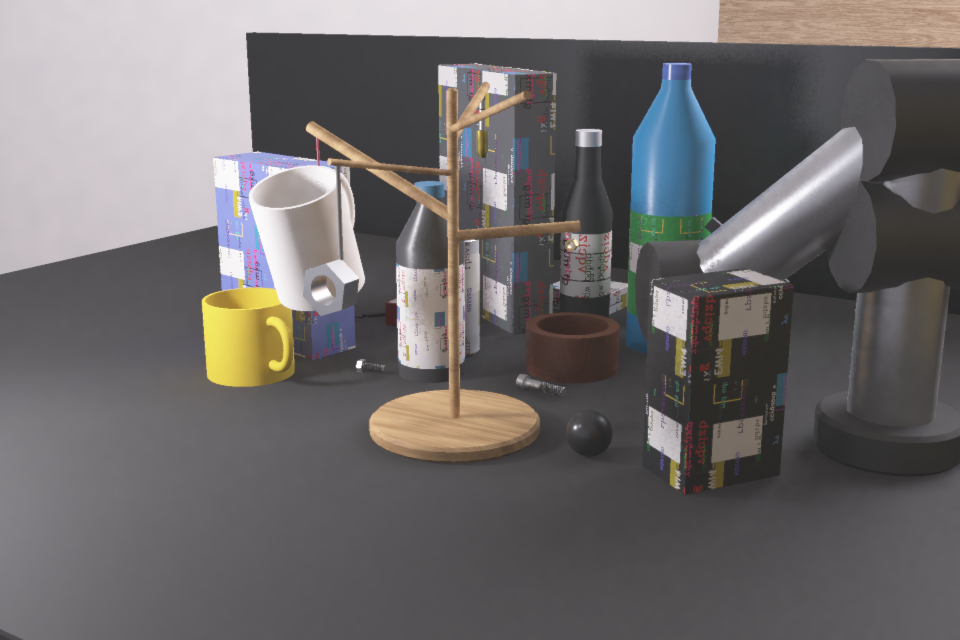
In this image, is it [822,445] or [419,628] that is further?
[822,445]

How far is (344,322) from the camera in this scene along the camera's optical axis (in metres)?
1.274

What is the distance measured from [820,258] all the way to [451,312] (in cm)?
70.7

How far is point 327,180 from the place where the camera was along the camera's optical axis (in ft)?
3.458

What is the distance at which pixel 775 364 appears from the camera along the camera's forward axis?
91.8 centimetres

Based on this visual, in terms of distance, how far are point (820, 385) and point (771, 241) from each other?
24.8 cm

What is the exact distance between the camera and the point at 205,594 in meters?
0.764

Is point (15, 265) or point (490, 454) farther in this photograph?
point (15, 265)

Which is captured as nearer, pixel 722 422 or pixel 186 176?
pixel 722 422

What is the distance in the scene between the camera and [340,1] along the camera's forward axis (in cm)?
370.9

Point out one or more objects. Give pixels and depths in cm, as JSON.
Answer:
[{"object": "bolt", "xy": [539, 386], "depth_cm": 113.8}]

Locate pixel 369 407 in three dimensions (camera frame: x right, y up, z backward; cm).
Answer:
(-10.6, -8.4, -110.9)

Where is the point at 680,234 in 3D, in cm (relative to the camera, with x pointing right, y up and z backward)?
(21.4, 9.1, -122.6)

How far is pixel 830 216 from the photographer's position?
37.38 inches

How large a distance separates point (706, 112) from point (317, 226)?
74.9cm

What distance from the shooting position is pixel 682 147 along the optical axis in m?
1.201

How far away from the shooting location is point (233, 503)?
0.901 metres

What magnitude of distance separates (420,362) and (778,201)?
39.8 centimetres
